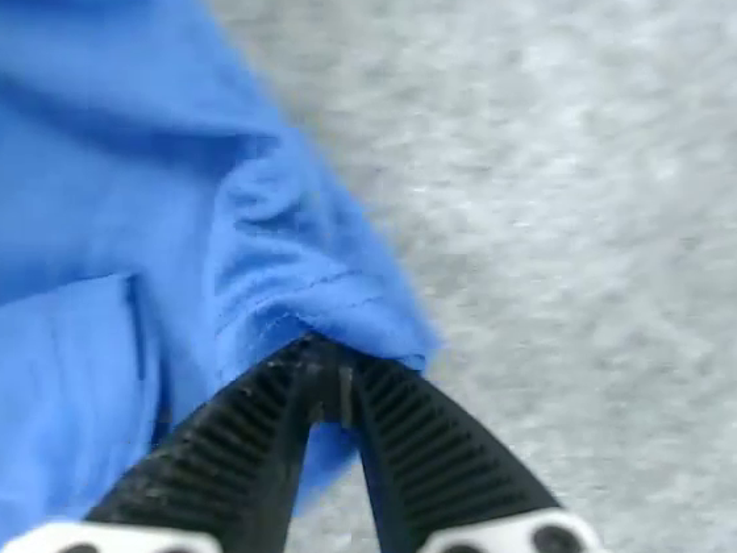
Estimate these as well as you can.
How far from the camera would you say the spot at x=62, y=429 is? (in centimetres) A rough figure will do.
15
How far from the camera would you say the spot at x=136, y=61 is? (in centimetres) A rough figure will do.
13
How far from the camera would you say the spot at x=150, y=485 is? (in centimetres) A rough figure will do.
9
How far from the camera would you say the spot at x=259, y=342 is? (in centimetres) A rough figure will do.
14
How far from the camera would you say the spot at x=70, y=19 is? (in centimetres) A rough figure will do.
13
How far from the camera would you say the spot at x=534, y=468 is? (in centimetres) A rough figure will do.
18
How far does the camera sit from the spot at x=590, y=395? (in centimetres) A rough figure will do.
17
